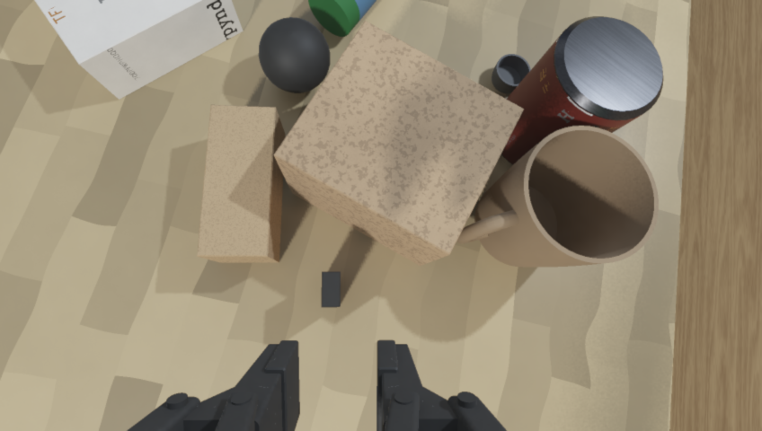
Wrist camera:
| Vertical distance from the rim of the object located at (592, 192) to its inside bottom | 98 millimeters |
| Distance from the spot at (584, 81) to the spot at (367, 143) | 139 millimeters |
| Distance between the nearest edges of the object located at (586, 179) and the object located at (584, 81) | 4 millimeters |
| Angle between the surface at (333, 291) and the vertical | 90° |
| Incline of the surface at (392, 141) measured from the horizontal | 0° |
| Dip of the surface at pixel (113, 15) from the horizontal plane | 0° |
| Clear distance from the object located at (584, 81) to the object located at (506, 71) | 4 millimeters |
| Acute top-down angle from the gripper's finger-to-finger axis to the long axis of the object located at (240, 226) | 90° |
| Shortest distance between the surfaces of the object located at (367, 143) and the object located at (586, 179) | 5 millimeters |
